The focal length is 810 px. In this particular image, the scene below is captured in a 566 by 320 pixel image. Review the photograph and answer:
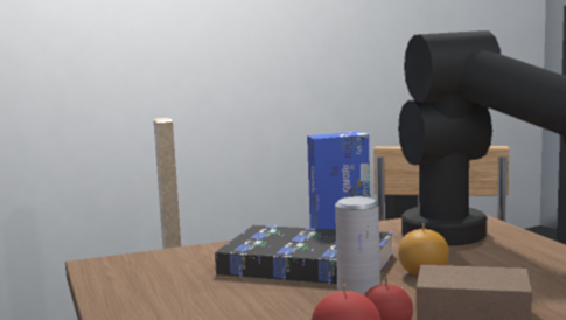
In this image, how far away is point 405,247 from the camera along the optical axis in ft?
3.637

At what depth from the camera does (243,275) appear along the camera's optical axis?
1.149 meters

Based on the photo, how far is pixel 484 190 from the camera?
259.7 cm

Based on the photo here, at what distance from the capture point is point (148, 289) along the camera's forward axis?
111.1 centimetres

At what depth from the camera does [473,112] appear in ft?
4.134

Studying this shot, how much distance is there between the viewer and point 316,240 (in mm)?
1202

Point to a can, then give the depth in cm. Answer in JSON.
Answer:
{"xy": [357, 244], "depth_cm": 98.7}

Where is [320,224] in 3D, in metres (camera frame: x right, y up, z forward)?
(0.059, -0.103, 1.280)

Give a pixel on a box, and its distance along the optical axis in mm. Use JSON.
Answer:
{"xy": [474, 298], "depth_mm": 923}

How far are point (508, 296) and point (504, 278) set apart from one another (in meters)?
0.043

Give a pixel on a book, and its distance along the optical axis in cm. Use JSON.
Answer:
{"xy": [287, 254], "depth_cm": 113.6}

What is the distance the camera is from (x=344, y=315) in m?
0.835

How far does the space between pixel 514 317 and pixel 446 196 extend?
378mm

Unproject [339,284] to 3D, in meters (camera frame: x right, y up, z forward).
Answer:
(0.070, -0.156, 1.014)

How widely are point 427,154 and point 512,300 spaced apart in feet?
1.237

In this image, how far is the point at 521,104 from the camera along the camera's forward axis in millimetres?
1163
